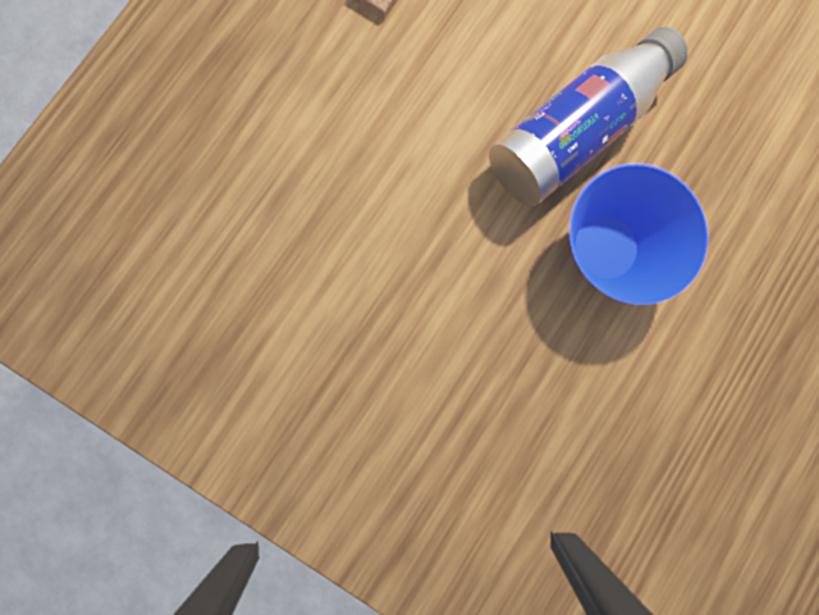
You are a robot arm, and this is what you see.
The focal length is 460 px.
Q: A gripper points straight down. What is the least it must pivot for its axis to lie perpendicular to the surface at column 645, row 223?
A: 63°.
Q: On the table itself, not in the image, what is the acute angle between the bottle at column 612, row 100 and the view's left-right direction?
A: 40°.
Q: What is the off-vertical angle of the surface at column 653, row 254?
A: 27°.
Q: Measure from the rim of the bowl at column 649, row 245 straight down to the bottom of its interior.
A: 4 centimeters.
